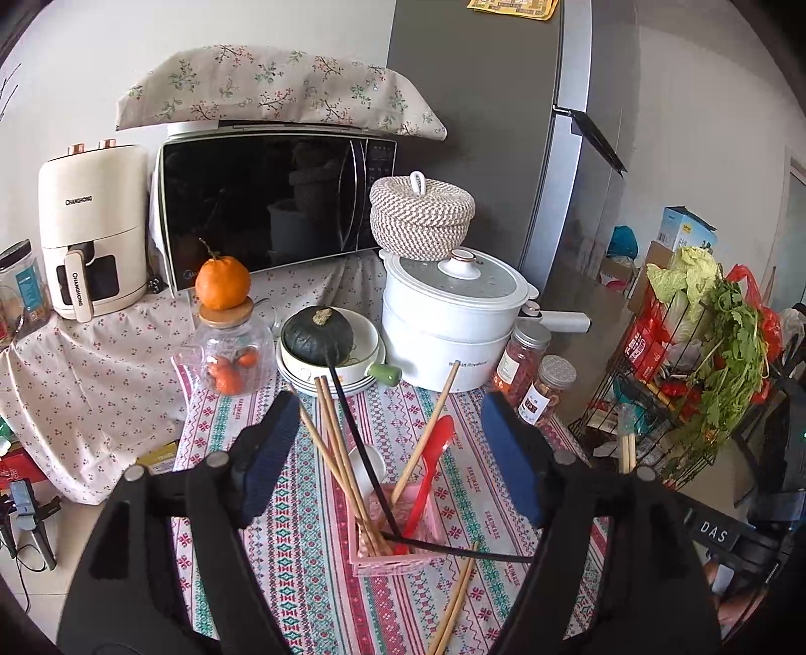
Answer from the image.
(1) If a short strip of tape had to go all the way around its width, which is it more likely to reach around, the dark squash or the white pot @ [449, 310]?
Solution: the dark squash
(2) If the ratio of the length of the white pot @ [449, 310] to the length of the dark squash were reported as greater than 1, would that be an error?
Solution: no
